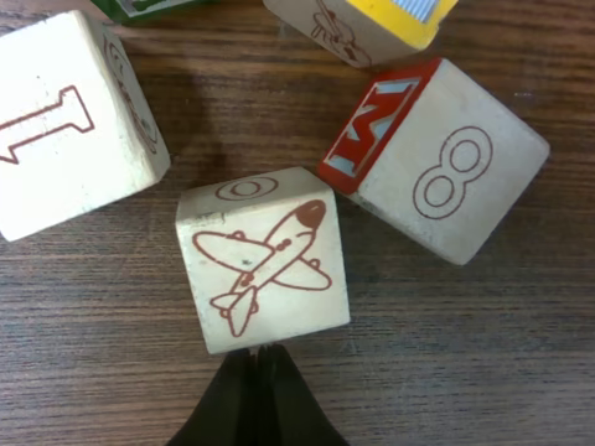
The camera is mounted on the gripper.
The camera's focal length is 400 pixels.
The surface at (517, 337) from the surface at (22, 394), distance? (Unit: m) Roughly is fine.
~0.15 metres

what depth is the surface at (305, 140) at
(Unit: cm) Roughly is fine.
~10 centimetres

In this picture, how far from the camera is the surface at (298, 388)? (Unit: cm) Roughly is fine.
~7 centimetres

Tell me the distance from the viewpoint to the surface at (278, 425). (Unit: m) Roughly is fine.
~0.06 metres

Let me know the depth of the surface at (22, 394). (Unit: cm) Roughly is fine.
~11 centimetres

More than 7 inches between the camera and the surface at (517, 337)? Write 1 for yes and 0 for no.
0

